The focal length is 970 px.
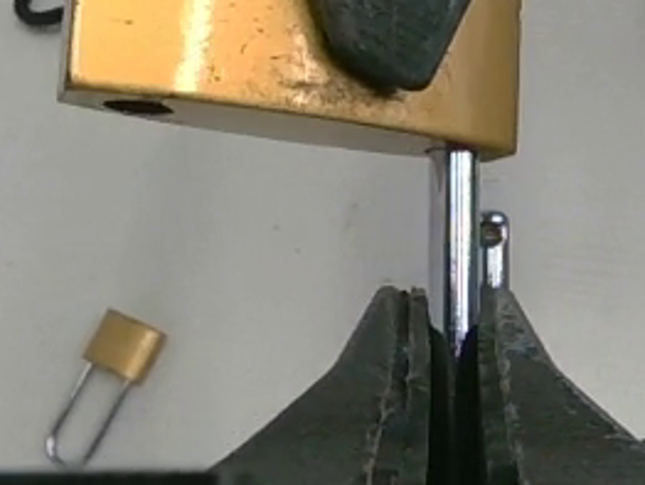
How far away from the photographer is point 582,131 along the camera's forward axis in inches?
18.86

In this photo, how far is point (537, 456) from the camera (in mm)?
82

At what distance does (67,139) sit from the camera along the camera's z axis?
1.716 ft

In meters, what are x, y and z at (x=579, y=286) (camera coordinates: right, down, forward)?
(0.123, 0.021, 0.452)

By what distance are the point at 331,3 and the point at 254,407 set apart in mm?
367

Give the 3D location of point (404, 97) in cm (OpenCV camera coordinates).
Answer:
(1.0, -1.8, 11.5)

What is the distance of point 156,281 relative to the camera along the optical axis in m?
0.488

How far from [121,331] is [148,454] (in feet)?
0.190

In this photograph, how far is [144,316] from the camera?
483mm

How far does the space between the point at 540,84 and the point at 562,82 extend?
1.2 cm

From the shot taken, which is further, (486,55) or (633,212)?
(633,212)

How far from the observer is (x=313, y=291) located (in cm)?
47.3

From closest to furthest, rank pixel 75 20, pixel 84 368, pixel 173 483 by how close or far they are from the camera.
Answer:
pixel 173 483
pixel 75 20
pixel 84 368

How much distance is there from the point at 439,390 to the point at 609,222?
0.368 metres

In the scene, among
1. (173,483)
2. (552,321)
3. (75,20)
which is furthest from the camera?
(552,321)

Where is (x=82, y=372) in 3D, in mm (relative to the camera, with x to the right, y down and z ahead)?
(-110, 60, 473)

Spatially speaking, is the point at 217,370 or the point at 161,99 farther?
the point at 217,370

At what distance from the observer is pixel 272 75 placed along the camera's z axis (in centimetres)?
11.0

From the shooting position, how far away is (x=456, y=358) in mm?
121

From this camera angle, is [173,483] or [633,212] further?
[633,212]

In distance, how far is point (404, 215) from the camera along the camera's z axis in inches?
18.82

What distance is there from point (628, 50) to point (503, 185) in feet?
0.338

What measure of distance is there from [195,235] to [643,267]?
0.220 m
